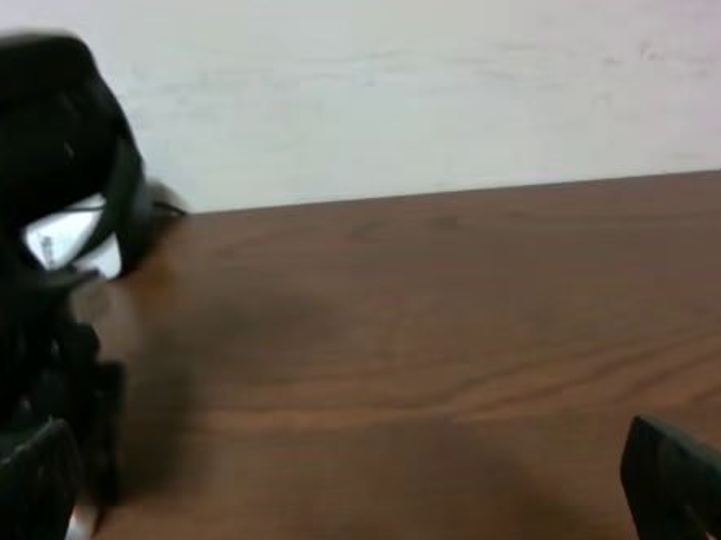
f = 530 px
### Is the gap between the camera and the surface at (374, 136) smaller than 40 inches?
Yes

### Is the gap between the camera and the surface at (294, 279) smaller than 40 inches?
Yes

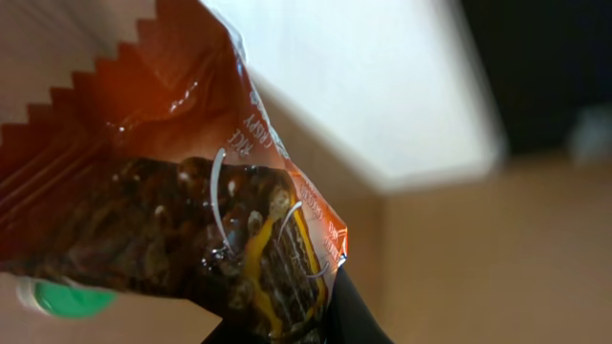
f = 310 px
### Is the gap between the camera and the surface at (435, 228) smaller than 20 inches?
No

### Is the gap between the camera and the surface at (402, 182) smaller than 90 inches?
Yes

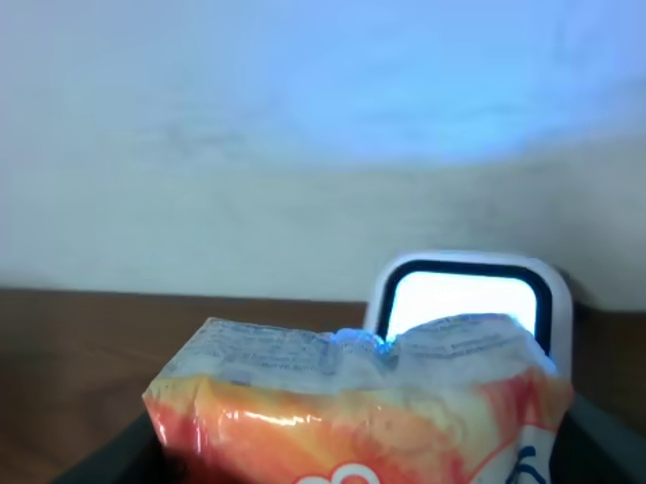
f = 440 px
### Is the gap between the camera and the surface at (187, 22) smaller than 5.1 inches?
No

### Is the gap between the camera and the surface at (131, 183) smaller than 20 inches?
Yes

